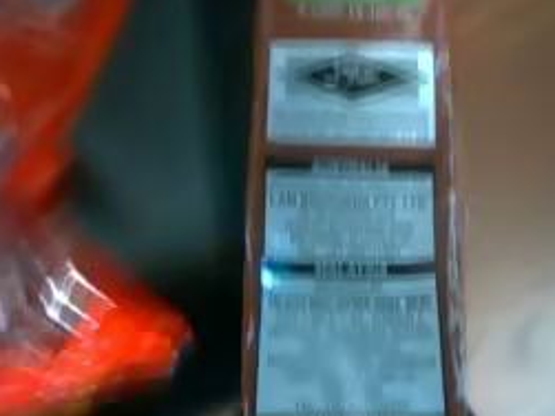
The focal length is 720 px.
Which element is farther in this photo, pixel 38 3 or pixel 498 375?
pixel 498 375

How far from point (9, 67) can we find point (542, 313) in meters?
0.396

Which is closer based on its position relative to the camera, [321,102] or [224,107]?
[321,102]

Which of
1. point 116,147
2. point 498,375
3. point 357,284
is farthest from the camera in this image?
point 498,375

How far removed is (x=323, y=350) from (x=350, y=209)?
0.014 metres

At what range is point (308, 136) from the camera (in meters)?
0.076

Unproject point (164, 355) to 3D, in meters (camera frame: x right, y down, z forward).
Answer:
(-0.036, 0.047, 0.241)

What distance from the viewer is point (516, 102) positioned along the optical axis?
0.471m

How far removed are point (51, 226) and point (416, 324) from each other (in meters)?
0.168

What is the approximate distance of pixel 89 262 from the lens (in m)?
0.224

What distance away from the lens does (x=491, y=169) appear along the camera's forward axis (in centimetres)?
45.5

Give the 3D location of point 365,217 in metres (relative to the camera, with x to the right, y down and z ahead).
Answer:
(0.009, 0.001, 0.073)

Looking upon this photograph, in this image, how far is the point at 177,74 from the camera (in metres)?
0.323

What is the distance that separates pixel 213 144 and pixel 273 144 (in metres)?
0.257

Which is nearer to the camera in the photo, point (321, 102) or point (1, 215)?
point (321, 102)

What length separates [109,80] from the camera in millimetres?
306

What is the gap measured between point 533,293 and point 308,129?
44.7 centimetres

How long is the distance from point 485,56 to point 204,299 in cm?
24.9

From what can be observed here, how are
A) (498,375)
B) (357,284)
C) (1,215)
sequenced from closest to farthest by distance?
(357,284) → (1,215) → (498,375)

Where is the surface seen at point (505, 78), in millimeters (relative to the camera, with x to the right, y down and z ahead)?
(153, -87, 465)

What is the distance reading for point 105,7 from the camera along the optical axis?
0.236 meters

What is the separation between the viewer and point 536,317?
19.05 inches

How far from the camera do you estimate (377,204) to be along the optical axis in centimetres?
7.4
